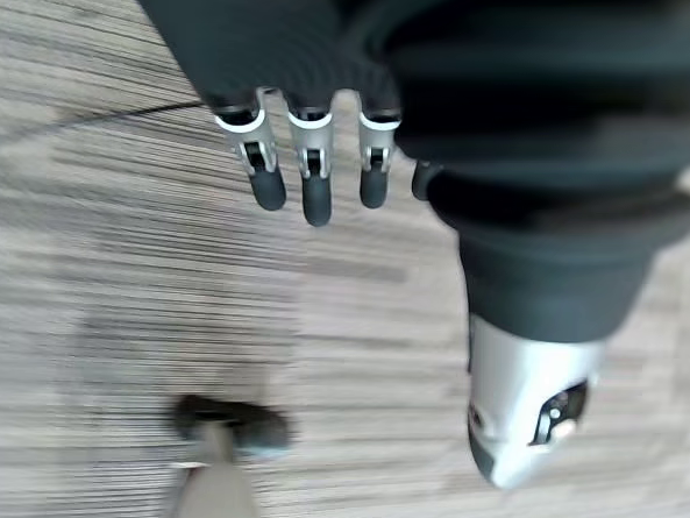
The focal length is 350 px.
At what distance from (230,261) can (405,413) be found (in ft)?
1.374

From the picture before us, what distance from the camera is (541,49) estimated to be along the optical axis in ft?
0.153

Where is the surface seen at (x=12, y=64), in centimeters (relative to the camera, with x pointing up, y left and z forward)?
(25.5, 43.9, 48.1)

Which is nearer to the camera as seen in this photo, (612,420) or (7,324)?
(7,324)

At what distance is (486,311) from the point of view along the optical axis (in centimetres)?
8.7

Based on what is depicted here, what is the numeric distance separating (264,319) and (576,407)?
19.43 inches

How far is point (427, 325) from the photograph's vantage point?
66.3 cm

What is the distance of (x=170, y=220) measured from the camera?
0.530 meters

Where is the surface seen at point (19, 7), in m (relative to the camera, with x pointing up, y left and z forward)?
(0.336, 0.436, 0.487)

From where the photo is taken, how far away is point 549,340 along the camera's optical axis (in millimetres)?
83

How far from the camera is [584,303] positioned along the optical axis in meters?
0.071

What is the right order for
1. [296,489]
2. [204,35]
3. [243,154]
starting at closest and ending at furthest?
[204,35] < [243,154] < [296,489]

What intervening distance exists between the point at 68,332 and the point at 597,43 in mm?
612

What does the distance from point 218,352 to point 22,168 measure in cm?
35.3

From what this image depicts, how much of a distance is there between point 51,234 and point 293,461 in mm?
490

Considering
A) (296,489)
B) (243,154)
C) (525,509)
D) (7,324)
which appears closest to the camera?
(243,154)

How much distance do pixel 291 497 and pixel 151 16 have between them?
674 mm

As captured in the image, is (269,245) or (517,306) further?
(269,245)

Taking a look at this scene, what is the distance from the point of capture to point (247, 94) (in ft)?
0.329

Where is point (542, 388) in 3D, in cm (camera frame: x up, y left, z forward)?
(-4.4, -6.8, 11.8)

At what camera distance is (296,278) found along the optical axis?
23.07 inches

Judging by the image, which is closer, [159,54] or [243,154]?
[243,154]

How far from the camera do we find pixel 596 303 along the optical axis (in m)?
0.072
